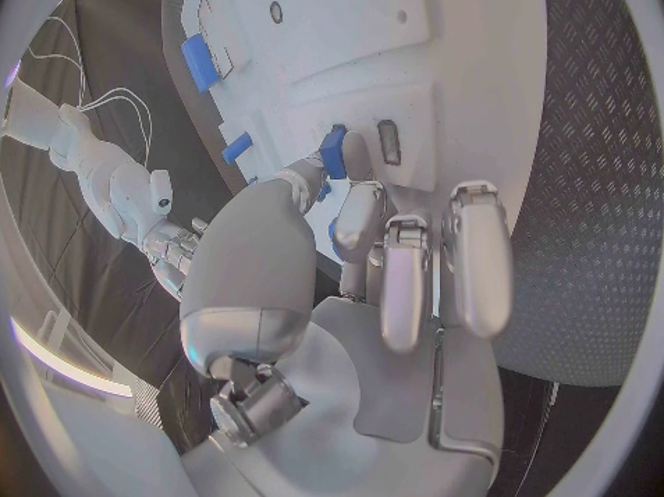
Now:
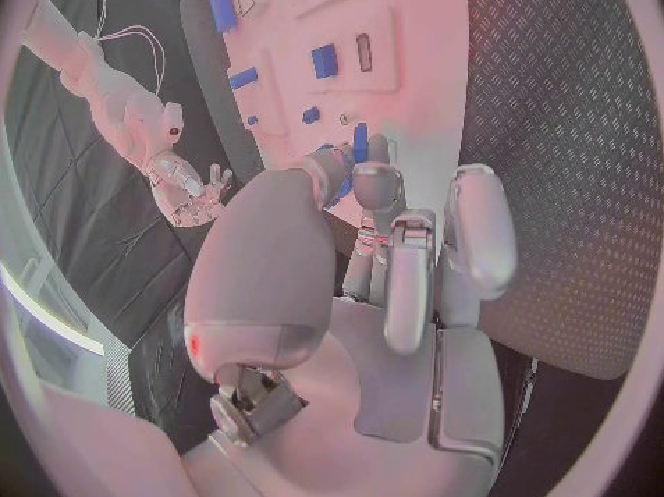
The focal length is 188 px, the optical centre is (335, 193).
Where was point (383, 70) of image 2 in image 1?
[416, 165]
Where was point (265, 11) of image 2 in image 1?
[249, 70]
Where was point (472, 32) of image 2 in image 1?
[542, 123]
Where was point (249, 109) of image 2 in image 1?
[251, 173]
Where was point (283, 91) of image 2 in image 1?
[285, 159]
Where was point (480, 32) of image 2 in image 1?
[551, 124]
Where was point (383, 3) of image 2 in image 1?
[416, 74]
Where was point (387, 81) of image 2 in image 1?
[423, 182]
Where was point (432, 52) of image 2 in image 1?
[486, 148]
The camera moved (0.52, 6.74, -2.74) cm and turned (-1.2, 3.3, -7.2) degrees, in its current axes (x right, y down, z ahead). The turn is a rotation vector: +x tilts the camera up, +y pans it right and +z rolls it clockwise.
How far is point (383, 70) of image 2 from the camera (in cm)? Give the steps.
In image 1: (416, 165)
Lens distortion: too large to triangulate
Estimated depth ≈ 12.9 cm
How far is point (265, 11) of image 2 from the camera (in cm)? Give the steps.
In image 1: (249, 70)
Lens distortion: too large to triangulate
Estimated depth ≈ 18.1 cm
